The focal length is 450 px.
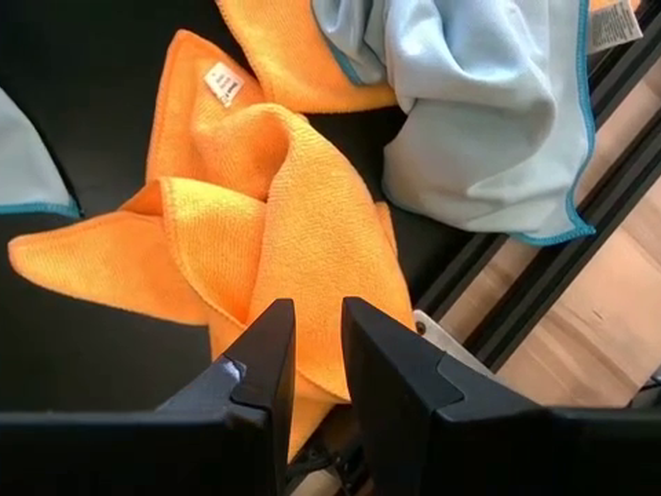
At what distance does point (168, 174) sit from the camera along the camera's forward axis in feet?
0.84

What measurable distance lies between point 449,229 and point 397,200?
0.149 feet

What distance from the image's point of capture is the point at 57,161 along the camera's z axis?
25.1 cm

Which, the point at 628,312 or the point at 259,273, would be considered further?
the point at 628,312

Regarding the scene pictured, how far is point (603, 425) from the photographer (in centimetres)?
3.8

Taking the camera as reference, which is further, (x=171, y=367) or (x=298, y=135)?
(x=171, y=367)

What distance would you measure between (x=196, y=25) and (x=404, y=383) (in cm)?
26.3

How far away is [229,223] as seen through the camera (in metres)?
0.23

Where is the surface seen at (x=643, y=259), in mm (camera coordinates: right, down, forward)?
(224, 8, 343)

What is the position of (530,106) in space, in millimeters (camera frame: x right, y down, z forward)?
(88, -63, 207)

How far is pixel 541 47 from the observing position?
248 millimetres

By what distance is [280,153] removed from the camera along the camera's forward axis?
0.23 metres

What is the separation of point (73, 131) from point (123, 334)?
4.95 inches

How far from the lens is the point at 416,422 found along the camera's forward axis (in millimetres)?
66

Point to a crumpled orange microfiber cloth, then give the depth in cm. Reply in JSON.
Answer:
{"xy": [260, 226], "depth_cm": 23.1}

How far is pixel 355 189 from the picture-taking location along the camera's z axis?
0.25 m

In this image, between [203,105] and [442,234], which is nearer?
[203,105]

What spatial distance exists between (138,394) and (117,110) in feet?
0.58
